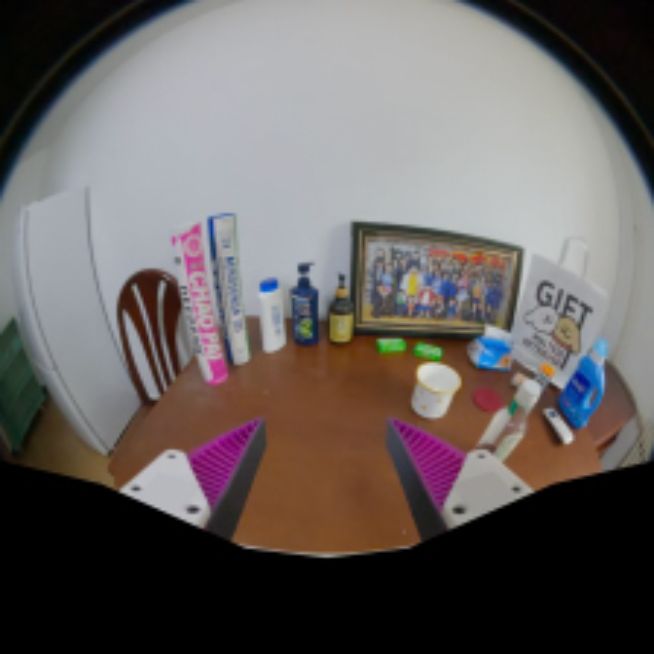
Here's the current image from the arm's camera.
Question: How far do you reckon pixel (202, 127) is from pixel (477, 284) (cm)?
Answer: It comes to 107.7 cm.

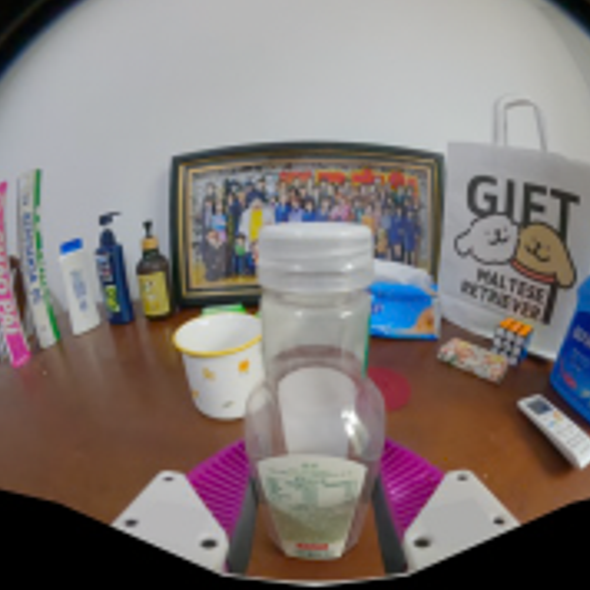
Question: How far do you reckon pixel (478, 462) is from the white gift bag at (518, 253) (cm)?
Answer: It comes to 33.3 cm.

